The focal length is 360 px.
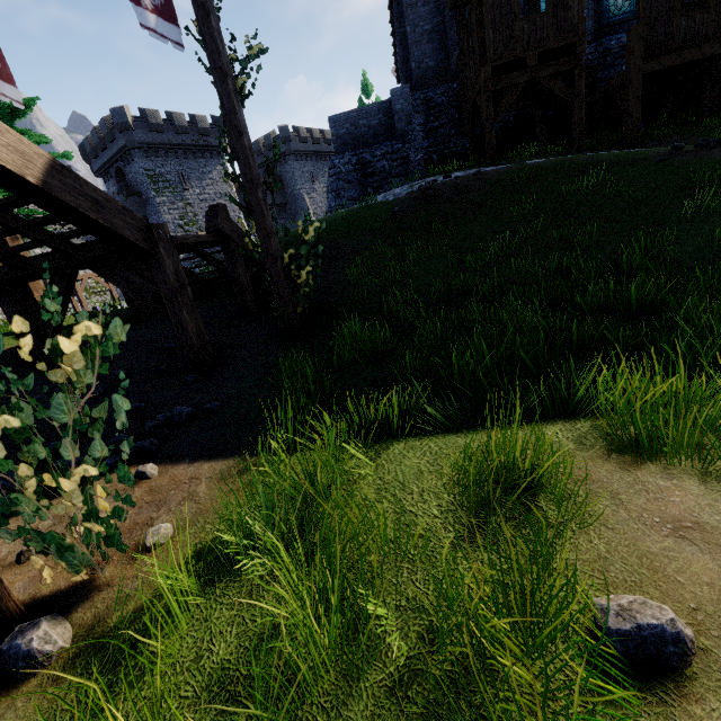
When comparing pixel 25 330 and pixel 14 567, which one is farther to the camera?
pixel 14 567

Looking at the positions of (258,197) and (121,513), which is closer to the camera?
(121,513)

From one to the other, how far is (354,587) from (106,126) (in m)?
46.1

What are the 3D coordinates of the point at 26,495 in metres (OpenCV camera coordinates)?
(-2.03, 0.82, 2.19)

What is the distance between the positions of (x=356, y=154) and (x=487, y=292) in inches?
601

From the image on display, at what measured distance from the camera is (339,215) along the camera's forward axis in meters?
12.3

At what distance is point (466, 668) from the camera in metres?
1.50

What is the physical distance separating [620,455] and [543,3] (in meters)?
23.5

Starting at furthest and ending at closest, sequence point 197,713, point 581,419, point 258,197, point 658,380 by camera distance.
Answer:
1. point 258,197
2. point 581,419
3. point 658,380
4. point 197,713

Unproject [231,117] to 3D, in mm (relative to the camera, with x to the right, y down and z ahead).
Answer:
(-2260, -4254, 6316)

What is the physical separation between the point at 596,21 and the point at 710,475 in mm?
23719

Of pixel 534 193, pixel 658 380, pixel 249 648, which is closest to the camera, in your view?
pixel 249 648

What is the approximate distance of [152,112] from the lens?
34219 millimetres

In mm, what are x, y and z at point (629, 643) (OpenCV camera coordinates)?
(1042, 1099, 1398)

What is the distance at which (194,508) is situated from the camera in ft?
9.56

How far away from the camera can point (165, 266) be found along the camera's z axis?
5.88 metres

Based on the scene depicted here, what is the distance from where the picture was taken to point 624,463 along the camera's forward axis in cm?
239

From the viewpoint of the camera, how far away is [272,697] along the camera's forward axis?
1.55 meters

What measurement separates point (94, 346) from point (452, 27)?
74.4 feet

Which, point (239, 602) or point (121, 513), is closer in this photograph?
point (239, 602)

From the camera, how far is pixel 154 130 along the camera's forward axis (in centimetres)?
3462

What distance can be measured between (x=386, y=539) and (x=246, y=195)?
6979 millimetres

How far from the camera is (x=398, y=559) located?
207cm
